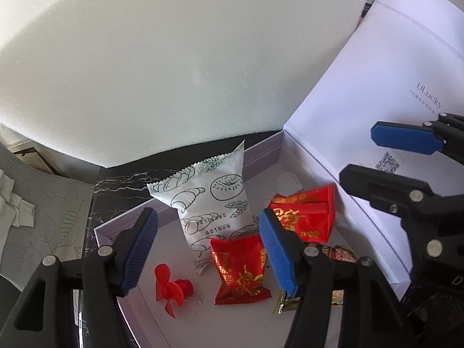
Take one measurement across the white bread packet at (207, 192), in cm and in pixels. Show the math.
Physical size: about 7.2 cm
Opposite edges: (194, 163), (229, 240)
Size in pixels = sqrt((229 - 194)^2 + (240 - 163)^2) = 85 px
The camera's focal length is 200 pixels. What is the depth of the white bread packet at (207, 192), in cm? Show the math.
Distance = focal length * physical size / size in pixels = 200 * 7.2 / 85 = 16.9 cm
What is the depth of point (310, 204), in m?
0.164
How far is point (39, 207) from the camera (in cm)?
49.2
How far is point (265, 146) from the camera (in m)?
0.209
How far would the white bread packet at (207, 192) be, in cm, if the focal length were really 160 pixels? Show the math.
Distance = focal length * physical size / size in pixels = 160 * 7.2 / 85 = 13.6 cm
